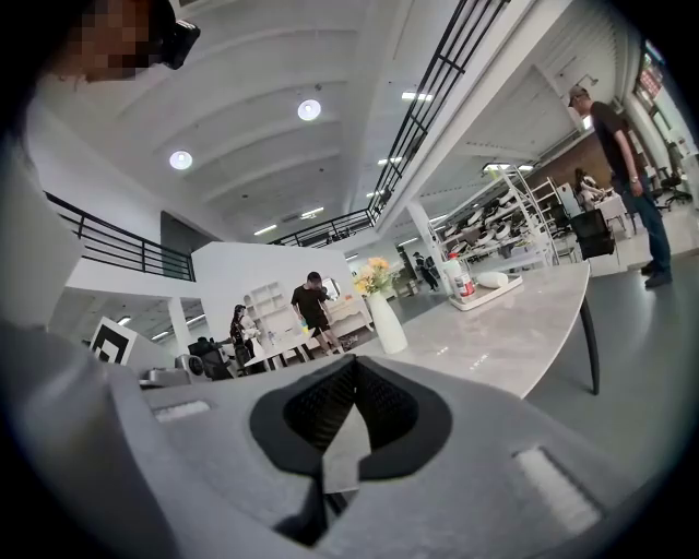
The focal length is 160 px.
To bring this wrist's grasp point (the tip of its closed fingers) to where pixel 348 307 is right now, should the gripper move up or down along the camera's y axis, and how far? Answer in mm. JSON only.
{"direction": "down", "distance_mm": 739}

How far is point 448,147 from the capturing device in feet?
6.66

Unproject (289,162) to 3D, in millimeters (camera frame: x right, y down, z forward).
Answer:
(-2388, -4265, 5338)

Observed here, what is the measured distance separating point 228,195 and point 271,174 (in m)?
1.94

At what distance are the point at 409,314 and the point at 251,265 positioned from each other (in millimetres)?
4052

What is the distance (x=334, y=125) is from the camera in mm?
4552

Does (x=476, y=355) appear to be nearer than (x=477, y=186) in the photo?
Yes

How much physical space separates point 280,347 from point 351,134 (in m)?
6.35

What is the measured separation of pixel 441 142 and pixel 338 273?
11.355 ft

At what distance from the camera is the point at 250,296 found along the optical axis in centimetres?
355.2

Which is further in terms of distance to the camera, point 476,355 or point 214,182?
point 214,182

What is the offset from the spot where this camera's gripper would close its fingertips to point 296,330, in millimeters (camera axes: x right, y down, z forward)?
(-1317, 1250, 3548)

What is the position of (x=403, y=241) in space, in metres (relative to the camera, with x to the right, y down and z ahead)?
(2.369, -1.547, 7.514)

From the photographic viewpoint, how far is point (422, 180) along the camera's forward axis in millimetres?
2922

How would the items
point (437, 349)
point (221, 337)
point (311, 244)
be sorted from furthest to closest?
point (311, 244), point (221, 337), point (437, 349)

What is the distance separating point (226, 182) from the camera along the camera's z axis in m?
4.74

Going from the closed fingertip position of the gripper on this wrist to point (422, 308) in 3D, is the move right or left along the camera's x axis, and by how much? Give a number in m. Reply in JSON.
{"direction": "right", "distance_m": 1.702}

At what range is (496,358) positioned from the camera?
0.915 feet

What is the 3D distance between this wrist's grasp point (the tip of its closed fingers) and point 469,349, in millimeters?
441

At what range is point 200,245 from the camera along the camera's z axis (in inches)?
217.20

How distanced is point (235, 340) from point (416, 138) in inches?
218.38

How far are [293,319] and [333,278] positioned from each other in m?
1.37

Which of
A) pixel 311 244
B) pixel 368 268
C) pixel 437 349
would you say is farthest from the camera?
pixel 311 244

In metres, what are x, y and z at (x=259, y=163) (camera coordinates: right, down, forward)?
(-3.331, -3.969, 4.768)

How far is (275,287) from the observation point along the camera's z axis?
3726 millimetres

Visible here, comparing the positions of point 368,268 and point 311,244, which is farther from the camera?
point 311,244

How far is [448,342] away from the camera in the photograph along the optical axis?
46.5 centimetres
